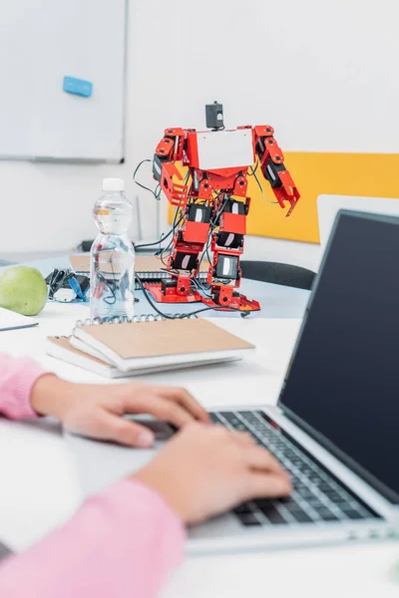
**Question:** how far is the notebook spiral binding at (132, 319) from the plastic water bottle at (112, 255) in real life
(Unit: meters) Return JSON.
**Answer:** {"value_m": 0.28}

**Question:** From the image, estimate how long the plastic water bottle at (112, 255) really is. (Unit: meters) Return JSON.
**Answer:** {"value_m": 0.22}

**Question:** Teleop here, how wide is the plastic water bottle at (112, 255) so I can set the jaws (meters)? Return JSON.
**Answer:** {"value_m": 0.07}

**Question:** width check, the red robot model at (213, 204) vs 0.5 metres: is it wider
Return JSON.
**Answer:** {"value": false}

**Question:** Okay, and how long is the red robot model at (213, 204) (meters)? Return JSON.
**Answer:** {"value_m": 0.34}

**Question:** which of the laptop keyboard at (303, 476) and the notebook spiral binding at (132, 319) does the camera see from farther away
Return JSON.
**Answer:** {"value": "notebook spiral binding"}

